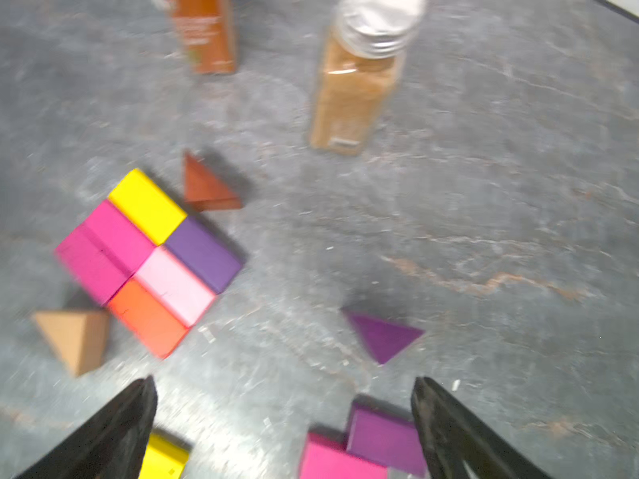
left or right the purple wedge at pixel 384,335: right
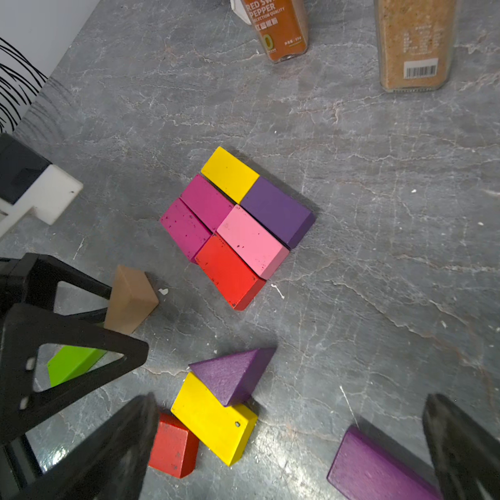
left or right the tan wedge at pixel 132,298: left
